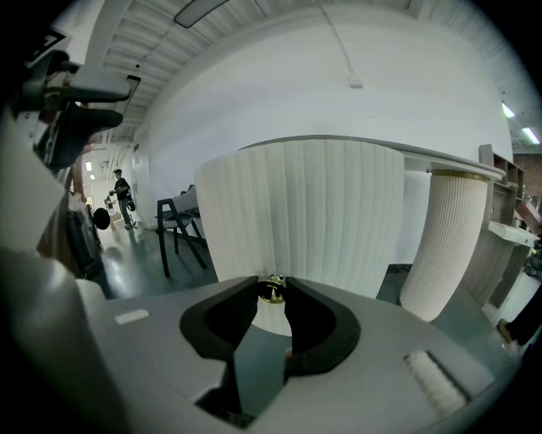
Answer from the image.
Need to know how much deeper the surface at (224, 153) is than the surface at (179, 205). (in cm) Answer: 19.5 cm.
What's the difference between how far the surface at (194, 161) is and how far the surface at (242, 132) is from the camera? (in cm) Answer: 25.7 cm.
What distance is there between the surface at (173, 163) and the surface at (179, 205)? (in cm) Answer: 96.1 cm.
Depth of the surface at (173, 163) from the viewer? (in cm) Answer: 128.0 cm.
